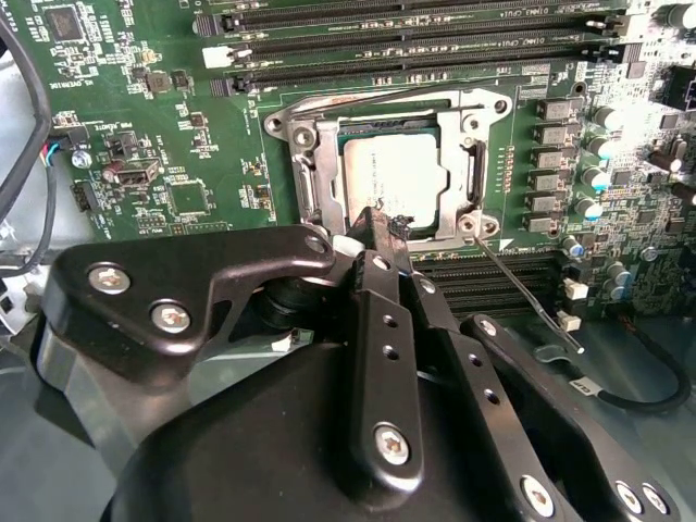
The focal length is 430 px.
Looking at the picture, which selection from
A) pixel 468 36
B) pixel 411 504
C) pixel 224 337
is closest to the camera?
pixel 411 504

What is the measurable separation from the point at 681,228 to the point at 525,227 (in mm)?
78

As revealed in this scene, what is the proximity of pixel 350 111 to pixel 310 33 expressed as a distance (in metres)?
0.033

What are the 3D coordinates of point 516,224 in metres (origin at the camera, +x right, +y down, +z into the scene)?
(0.081, -0.016, 0.205)

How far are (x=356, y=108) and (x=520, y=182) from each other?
0.269ft

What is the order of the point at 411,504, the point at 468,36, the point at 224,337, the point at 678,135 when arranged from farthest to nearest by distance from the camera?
1. the point at 678,135
2. the point at 468,36
3. the point at 224,337
4. the point at 411,504

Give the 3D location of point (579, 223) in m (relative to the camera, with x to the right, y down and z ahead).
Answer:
(0.112, -0.017, 0.205)

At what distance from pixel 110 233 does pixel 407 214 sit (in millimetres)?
142

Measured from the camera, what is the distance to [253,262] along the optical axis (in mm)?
93

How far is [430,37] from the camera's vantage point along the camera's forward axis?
162mm

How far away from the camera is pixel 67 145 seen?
173 mm

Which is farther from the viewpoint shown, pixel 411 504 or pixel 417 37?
pixel 417 37

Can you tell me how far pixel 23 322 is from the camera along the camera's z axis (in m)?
0.237

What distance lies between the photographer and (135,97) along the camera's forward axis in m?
0.175

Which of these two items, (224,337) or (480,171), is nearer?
(224,337)

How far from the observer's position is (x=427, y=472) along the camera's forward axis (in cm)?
6.8

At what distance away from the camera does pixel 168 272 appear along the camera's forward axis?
8.0 cm

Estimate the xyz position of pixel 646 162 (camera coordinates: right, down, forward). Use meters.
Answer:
(0.134, -0.043, 0.190)

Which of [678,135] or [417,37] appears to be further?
[678,135]

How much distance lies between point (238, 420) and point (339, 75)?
14.3cm

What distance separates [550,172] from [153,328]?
17.6cm

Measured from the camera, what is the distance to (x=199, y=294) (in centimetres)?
7.9

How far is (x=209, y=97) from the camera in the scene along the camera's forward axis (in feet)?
0.576
